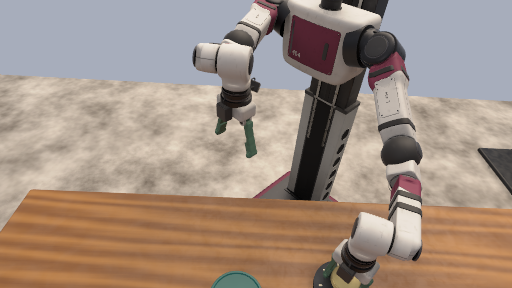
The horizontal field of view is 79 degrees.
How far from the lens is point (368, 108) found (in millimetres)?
2787

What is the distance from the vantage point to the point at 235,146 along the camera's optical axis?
230.9 centimetres

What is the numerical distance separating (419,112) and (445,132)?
0.967 feet

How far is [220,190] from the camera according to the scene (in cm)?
198.8

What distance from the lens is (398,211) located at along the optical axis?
60.5 centimetres

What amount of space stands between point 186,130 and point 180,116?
19.2 cm

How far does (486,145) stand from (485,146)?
0.02 meters

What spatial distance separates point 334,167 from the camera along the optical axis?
1.44 metres

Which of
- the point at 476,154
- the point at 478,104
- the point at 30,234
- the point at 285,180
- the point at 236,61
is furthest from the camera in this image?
the point at 478,104

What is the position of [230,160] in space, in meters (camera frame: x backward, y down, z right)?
(-2.196, 0.116, -0.179)

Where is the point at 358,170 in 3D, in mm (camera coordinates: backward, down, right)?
(-2193, 186, 720)

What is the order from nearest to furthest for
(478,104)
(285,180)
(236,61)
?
(236,61) < (285,180) < (478,104)

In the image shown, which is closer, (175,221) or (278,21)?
(175,221)

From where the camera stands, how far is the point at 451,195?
2066mm

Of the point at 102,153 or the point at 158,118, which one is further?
the point at 158,118

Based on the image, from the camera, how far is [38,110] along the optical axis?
98.36 inches

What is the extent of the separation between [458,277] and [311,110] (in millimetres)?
762

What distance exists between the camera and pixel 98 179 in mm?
2000

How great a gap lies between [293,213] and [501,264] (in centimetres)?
55.9

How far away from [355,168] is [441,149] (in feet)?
2.54

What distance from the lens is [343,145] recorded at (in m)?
1.37

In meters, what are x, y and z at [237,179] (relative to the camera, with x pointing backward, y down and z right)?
(-2.066, 0.235, -0.122)

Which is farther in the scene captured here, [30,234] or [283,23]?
[283,23]
